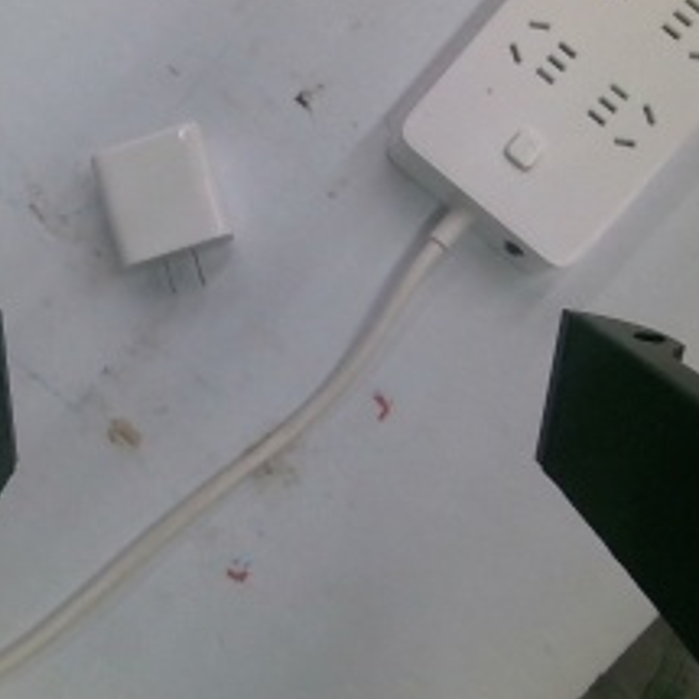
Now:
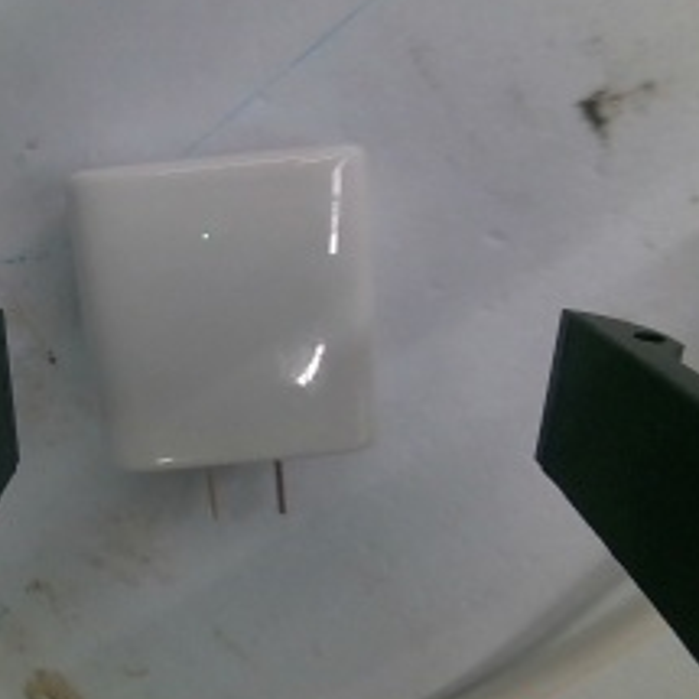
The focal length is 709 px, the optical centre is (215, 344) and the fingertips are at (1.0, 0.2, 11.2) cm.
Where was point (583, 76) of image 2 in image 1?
[293, 88]
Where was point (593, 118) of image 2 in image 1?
[302, 103]
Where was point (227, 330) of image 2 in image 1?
[158, 198]
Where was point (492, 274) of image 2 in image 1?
[280, 174]
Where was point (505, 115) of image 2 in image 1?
[267, 110]
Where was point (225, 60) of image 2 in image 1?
[148, 113]
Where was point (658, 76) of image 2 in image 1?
[323, 81]
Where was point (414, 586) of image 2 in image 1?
[286, 330]
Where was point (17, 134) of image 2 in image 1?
[71, 160]
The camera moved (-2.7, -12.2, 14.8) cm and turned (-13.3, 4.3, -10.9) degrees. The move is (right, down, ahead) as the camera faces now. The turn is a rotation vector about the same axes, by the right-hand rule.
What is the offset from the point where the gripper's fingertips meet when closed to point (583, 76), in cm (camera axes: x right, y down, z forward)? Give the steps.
Match in image 1: (293, 88)
Lens distortion: small
Without the rotation = (293, 88) rotated by (13.3, -4.3, 10.9) degrees = (315, -97)
Disparity in x = 315 - 583 = -268 px
Pixels from centre = 315 - 215 = 100 px
Depth = (focal length · move right - pixels from centre · move ahead) / disparity = (709 · (-2.7) - 100 · 14.8) / (-268) = (-1914.3 - 1480) / (-268) = -3394.3 / (-268) = 12.7 cm
Right of the camera = (x - centre x) · depth / focal length = (583 - 215) · 12.7 / 709 = 6.6 cm
Down from the camera = (y - centre y) · depth / focal length = (76 - 344) · 12.7 / 709 = -4.8 cm
Offset = (right, down, depth) - fingertips = (6.6, -4.8, 12.7) - (1.0, 0.2, 11.2) = (5.6, -5.0, 1.5) cm
Between the fingers? no
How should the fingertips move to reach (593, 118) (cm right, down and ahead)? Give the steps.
Match in image 1: (302, 103)
Lens distortion: small
Without the rotation = (302, 103) rotated by (13.3, -4.3, 10.9) degrees = (320, -77)
Disparity in x = 320 - 593 = -273 px
Pixels from centre = 320 - 215 = 105 px
Depth = (focal length · move right - pixels from centre · move ahead) / disparity = (709 · (-2.7) - 105 · 14.8) / (-273) = (-1914.3 - 1554) / (-273) = -3468.3 / (-273) = 12.7 cm
Right of the camera = (x - centre x) · depth / focal length = (593 - 215) · 12.7 / 709 = 6.8 cm
Down from the camera = (y - centre y) · depth / focal length = (118 - 344) · 12.7 / 709 = -4.0 cm
Offset = (right, down, depth) - fingertips = (6.8, -4.0, 12.7) - (1.0, 0.2, 11.2) = (5.8, -4.2, 1.5) cm
Between the fingers? no
